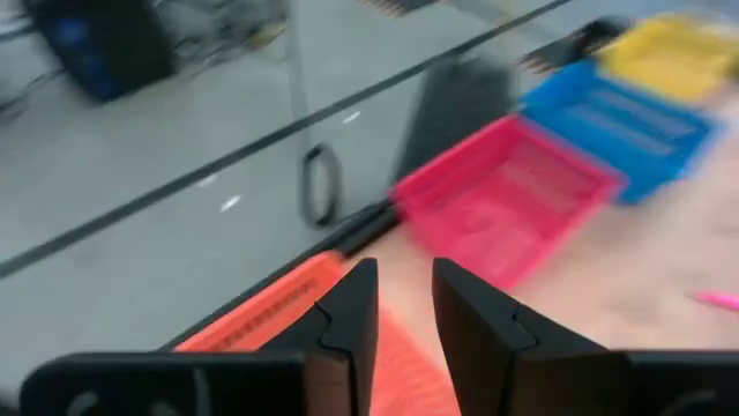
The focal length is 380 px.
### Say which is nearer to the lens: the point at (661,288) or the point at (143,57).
the point at (661,288)

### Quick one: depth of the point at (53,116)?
179 cm

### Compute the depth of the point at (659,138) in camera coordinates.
38 cm

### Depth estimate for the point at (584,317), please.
28 cm

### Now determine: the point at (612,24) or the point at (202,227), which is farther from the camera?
the point at (202,227)

